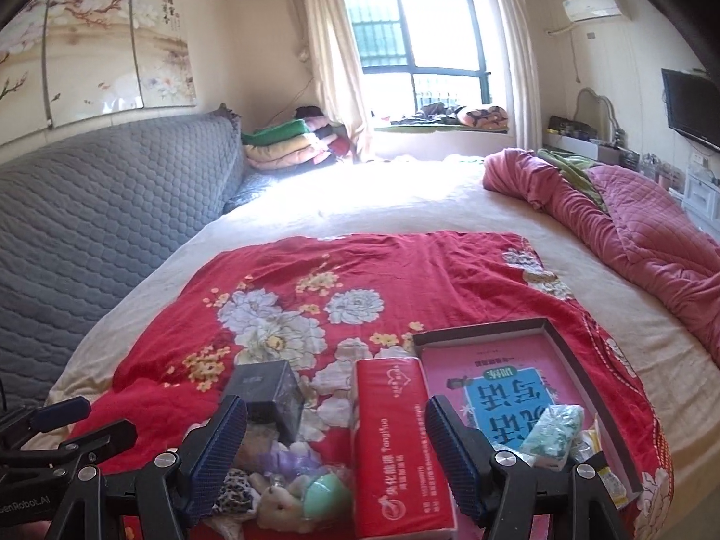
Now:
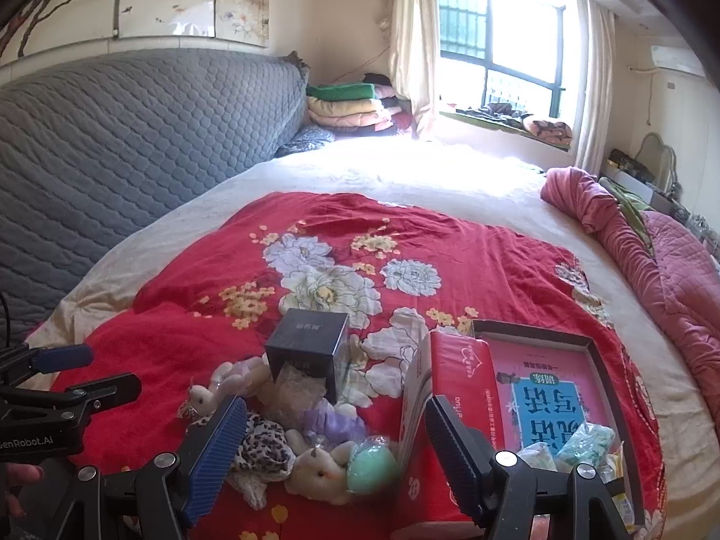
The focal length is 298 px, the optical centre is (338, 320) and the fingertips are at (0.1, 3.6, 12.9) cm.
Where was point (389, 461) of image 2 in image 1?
[337, 487]
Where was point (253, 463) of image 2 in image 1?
[223, 507]
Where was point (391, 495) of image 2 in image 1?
[349, 517]
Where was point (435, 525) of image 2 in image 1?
out of view
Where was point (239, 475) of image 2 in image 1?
[215, 519]
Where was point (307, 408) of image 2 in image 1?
[262, 452]
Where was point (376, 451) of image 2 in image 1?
[325, 480]
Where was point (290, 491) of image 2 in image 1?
[262, 526]
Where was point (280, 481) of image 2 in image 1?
[251, 519]
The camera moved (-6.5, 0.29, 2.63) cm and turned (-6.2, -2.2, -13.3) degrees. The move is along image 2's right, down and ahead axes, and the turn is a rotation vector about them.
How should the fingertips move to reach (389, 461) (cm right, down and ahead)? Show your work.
Same point in image 1: (337, 487)
Lens distortion: too large to triangulate
Estimated depth ≈ 22.6 cm
Right of the camera ≈ 4.2 cm
Down from the camera ≈ 11.8 cm
Offset = (right, down, depth) - fingertips = (4.2, 11.8, 22.6) - (0.1, 3.6, 12.9) = (4.1, 8.2, 9.7) cm
Would the fingertips close on that exact spot? no
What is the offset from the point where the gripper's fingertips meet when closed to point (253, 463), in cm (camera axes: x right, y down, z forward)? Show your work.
Same point in image 1: (223, 507)
Lens distortion: too large to triangulate
Estimated depth ≈ 23.0 cm
Right of the camera ≈ -7.3 cm
Down from the camera ≈ 12.4 cm
Offset = (right, down, depth) - fingertips = (-7.3, 12.4, 23.0) - (0.1, 3.6, 12.9) = (-7.4, 8.8, 10.1) cm
Would the fingertips close on that exact spot? no
